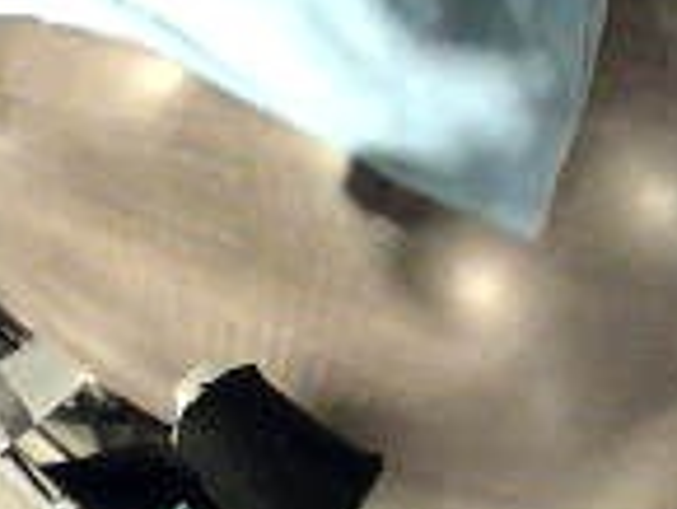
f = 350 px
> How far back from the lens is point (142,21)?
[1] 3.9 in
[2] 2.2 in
1
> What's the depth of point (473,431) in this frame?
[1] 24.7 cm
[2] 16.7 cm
2
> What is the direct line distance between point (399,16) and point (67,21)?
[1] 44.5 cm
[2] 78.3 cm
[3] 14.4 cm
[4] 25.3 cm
3
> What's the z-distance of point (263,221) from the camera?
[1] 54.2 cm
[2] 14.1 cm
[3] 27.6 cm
2
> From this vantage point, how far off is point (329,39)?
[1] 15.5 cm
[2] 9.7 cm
2
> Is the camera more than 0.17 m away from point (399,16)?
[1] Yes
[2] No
2
